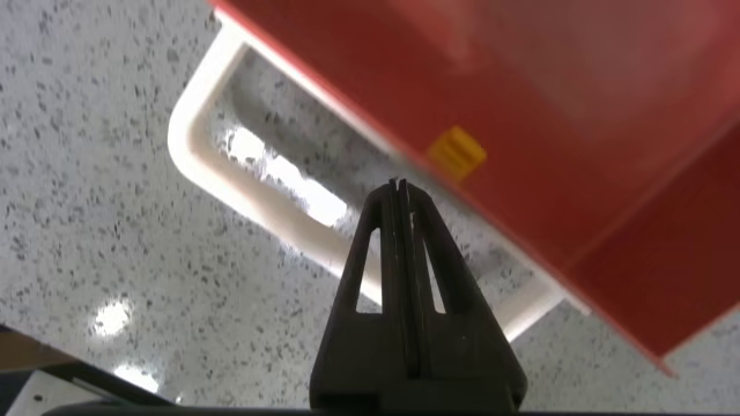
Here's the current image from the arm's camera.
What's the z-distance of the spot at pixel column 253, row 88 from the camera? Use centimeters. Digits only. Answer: 15.0
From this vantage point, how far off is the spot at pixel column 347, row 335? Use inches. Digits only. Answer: 2.9
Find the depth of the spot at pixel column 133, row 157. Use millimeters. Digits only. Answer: 160
